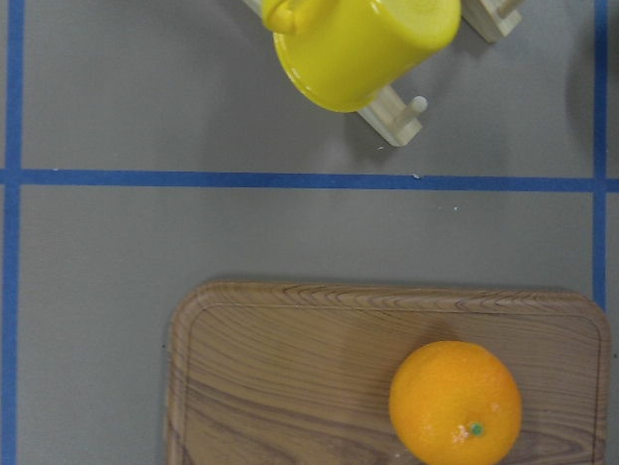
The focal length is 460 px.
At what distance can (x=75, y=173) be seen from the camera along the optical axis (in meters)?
0.301

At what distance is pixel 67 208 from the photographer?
30.0 centimetres

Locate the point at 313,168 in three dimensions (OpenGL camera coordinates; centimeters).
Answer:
(0.3, 4.4, -31.4)

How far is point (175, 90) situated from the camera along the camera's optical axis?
30.6 centimetres

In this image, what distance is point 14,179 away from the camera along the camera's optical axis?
0.298 meters

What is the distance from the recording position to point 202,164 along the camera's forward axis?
0.308 meters

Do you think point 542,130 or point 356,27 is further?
point 542,130

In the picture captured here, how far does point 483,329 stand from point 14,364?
1.020 feet

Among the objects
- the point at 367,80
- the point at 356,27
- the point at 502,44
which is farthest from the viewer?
the point at 502,44

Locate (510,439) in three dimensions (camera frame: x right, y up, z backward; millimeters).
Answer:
(114, -117, -259)

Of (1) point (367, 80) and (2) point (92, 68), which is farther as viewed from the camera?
(2) point (92, 68)

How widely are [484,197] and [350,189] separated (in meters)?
0.096

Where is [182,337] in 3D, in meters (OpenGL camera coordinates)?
(-0.081, -0.067, -0.294)

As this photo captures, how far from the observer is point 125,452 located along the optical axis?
0.994 ft

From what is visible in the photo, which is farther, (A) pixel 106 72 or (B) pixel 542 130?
(B) pixel 542 130

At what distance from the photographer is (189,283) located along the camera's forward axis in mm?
307

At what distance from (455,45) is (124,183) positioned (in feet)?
0.807

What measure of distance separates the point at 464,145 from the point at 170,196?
206 millimetres

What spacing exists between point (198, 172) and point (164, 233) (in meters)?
0.047

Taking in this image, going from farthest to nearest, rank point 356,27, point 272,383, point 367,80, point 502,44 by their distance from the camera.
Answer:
1. point 502,44
2. point 272,383
3. point 367,80
4. point 356,27

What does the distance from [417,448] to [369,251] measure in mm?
125

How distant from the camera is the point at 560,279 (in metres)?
0.330

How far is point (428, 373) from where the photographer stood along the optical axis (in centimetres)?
26.5
